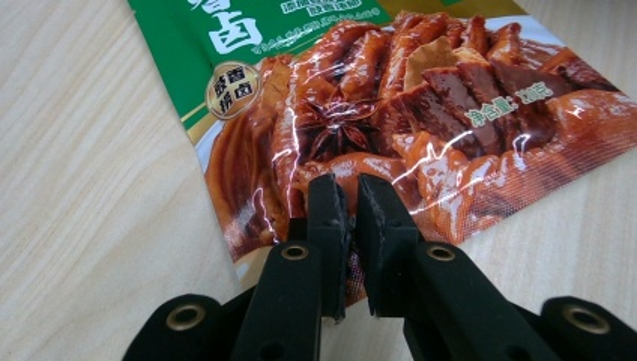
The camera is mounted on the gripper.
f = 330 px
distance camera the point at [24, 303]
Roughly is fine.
110 millimeters
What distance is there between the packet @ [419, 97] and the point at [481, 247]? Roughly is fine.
59 millimeters
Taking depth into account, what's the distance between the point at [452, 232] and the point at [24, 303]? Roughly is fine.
147 millimeters
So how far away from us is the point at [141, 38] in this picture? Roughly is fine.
156 millimeters
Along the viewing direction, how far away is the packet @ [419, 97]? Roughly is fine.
124 millimeters
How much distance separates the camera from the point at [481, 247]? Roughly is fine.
113 millimeters
